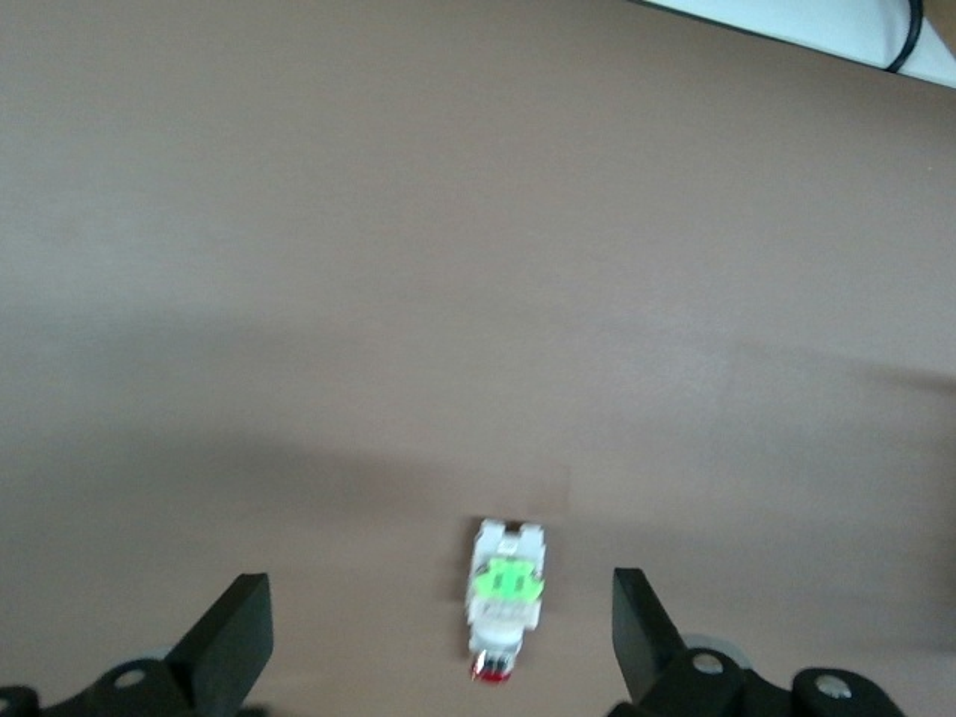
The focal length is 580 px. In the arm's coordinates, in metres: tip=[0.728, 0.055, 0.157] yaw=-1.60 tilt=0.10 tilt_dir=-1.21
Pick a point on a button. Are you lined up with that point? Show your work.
Button: at (505, 598)
Spot straight below the gripper: (438, 462)
Gap right in the picture ≈ 0.034 m
Gap up in the picture ≈ -0.069 m
Picture right, in the arm's axes = (cos(yaw), sin(yaw)) = (cos(-1.60), sin(-1.60)) = (-0.029, -1.000)
Picture up, in the arm's axes = (-sin(yaw), cos(yaw)) = (1.000, -0.029)
Move = gap right × picture right + gap up × picture up = 0.034 × (-0.029, -1.000) + (-0.069) × (1.000, -0.029) = (-0.070, -0.032) m
New position = tip + move = (0.728, 0.055) + (-0.070, -0.032) = (0.658, 0.023) m
Length of the move = √((-0.070)² + (-0.032)²) = 0.077 m
Lined up (within 0.02 m)? 0.077 ≥ 0.02, so no
